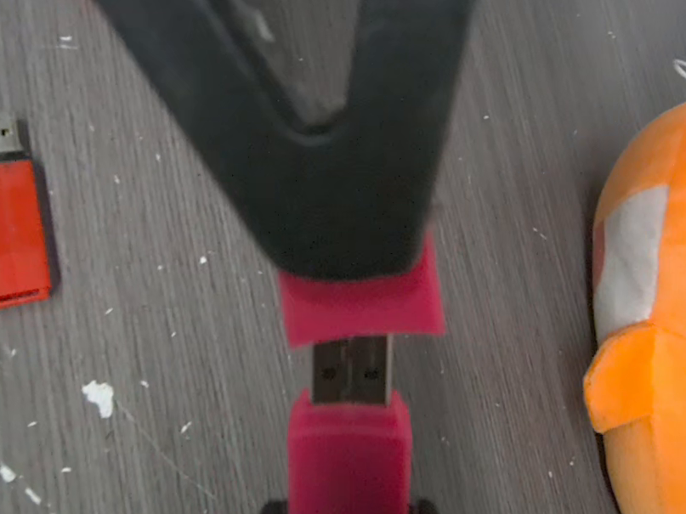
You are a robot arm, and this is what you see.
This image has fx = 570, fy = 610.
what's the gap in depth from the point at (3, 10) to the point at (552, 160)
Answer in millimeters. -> 108
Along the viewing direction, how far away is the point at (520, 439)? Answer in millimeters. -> 249
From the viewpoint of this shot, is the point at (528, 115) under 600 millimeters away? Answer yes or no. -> Yes.
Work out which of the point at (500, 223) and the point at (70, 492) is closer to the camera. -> point at (70, 492)
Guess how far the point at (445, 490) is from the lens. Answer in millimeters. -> 228
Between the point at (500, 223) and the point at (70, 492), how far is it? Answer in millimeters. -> 191
